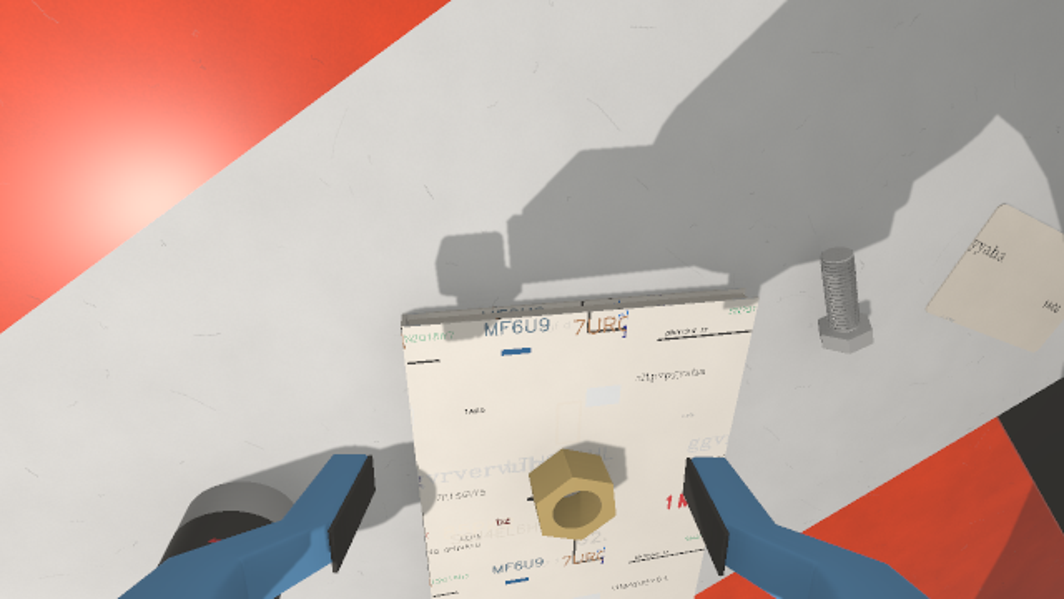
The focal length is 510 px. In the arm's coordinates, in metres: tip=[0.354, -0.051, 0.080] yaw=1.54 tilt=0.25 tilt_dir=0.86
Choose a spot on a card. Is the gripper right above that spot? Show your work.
Card: pixel (1008, 282)
Going straight down, the gripper lands at: (496, 349)
Gap right in the image ≈ 0.241 m
Gap up in the image ≈ 0.005 m
Image right, in the arm's axes = (cos(yaw), sin(yaw)) = (cos(1.54), sin(1.54)) = (0.031, 1.000)
Image up, in the arm's axes = (-sin(yaw), cos(yaw)) = (-1.000, 0.031)
Move = gap right * image right + gap up * image up = 0.241 * (0.031, 1.000) + 0.005 * (-1.000, 0.031) = (0.002, 0.241) m
Target = tip + move = (0.354, -0.051) + (0.002, 0.241) = (0.356, 0.190) m
Length of the move = sqrt(0.002^2 + 0.241^2) = 0.241 m
Lined up (within 0.02 m)? 0.241 >= 0.02, so no
